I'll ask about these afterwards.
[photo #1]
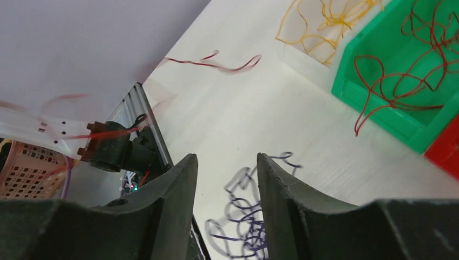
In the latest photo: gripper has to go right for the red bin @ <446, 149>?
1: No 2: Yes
2: Yes
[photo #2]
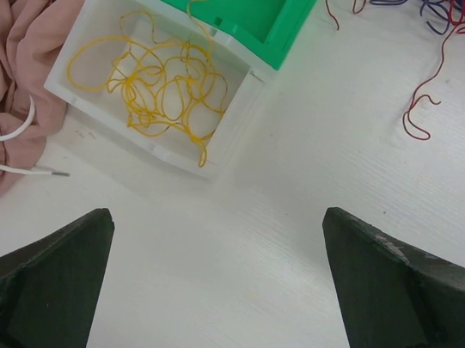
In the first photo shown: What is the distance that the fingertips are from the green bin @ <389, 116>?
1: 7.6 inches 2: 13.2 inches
1: 7.6 inches
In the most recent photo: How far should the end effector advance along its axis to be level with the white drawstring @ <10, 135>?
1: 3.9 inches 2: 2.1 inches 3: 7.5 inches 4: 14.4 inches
3: 7.5 inches
